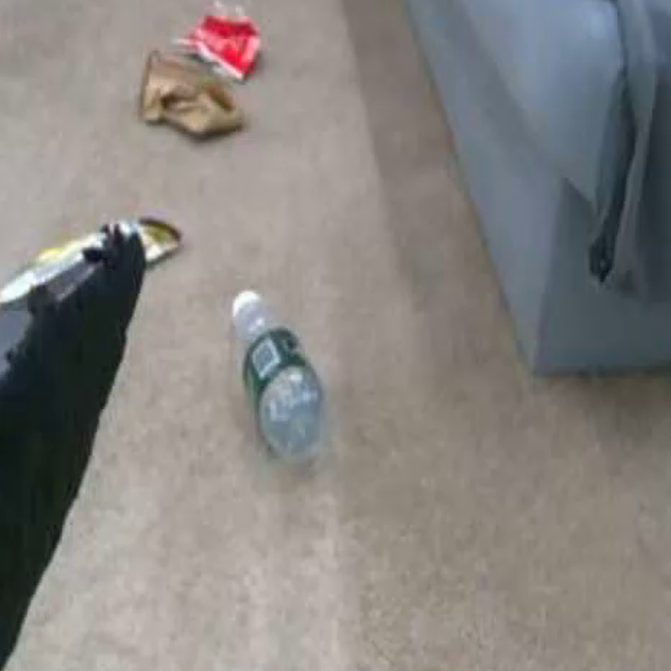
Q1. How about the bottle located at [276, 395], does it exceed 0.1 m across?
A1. No

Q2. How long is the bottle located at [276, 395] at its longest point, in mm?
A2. 163

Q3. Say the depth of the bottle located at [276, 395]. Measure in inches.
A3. 24.0

